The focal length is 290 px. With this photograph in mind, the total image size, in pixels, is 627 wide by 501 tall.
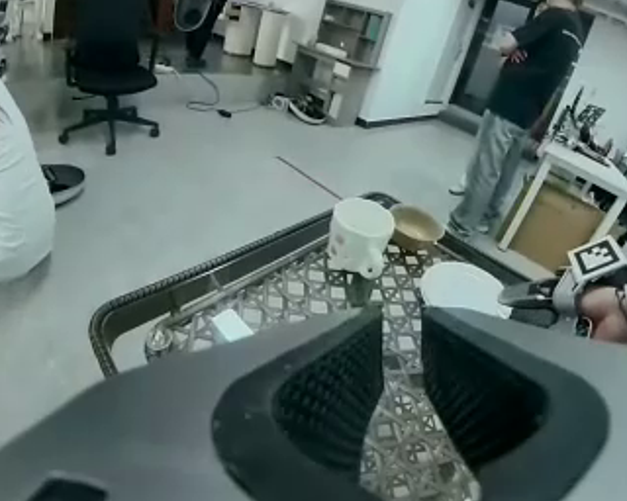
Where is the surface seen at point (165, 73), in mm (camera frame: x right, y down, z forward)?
(-1393, -1438, 2280)

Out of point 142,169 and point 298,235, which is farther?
point 142,169

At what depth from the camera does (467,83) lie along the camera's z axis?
399.8cm

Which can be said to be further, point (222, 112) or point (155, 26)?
point (155, 26)

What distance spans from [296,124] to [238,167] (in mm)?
1077

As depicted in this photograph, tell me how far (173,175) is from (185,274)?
1.555 m

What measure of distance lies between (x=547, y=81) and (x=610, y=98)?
3.581 metres

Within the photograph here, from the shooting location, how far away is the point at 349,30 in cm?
261.2

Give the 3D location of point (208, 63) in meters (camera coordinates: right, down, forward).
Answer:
(-1.268, -1.946, 2.864)

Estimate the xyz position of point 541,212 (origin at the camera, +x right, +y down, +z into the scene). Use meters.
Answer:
(1.386, -0.161, 1.472)

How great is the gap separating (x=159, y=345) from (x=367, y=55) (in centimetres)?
314.2

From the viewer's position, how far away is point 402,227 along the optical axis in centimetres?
59.9

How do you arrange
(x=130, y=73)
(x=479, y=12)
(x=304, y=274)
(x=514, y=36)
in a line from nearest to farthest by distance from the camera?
(x=304, y=274), (x=514, y=36), (x=130, y=73), (x=479, y=12)

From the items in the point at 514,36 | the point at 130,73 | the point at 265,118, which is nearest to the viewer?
the point at 514,36

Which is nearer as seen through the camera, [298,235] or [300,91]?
[298,235]

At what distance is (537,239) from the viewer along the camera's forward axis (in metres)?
1.564

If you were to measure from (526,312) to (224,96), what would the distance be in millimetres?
3172

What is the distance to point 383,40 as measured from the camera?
244.6 cm

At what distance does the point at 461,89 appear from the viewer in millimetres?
4118

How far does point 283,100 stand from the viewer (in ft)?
9.520

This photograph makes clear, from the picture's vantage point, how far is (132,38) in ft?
5.398

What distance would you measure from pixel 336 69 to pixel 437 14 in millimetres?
1615

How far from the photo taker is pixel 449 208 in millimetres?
2061
